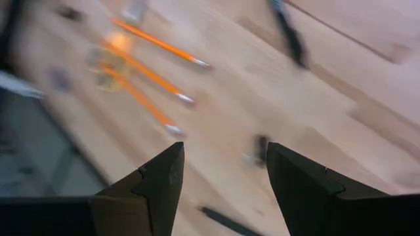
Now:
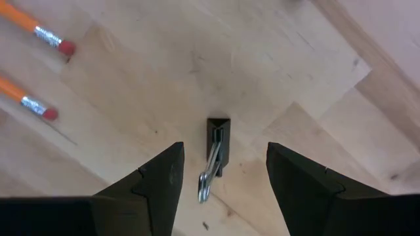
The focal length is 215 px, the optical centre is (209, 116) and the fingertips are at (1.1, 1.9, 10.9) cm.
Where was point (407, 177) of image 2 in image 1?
[409, 180]
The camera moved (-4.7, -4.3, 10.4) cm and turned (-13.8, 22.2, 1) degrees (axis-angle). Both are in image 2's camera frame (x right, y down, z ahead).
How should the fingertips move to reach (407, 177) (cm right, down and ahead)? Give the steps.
Same point in image 1: (409, 180)
Lens distortion: small
With the camera's turn undone = (409, 180) rotated by (13.8, -22.2, -1) degrees = (287, 116)
Parallax in x = 287 - 407 = -120 px
Pixels from centre = 287 - 209 = 78 px
Depth = (focal length × move right - pixels from centre × move ahead) / parallax = (215 × (-4.7) - 78 × 10.4) / (-120) = (-1010.5 - 811.2) / (-120) = -1821.7 / (-120) = 15.2 cm
Right of the camera ≈ 14.3 cm
Down from the camera ≈ 4.4 cm
From the fingertips = (right, down, depth) - fingertips = (14.3, 4.4, 15.2) - (1.1, 1.9, 10.9) = (13.2, 2.5, 4.3) cm
Is that point where the fingertips would close? no
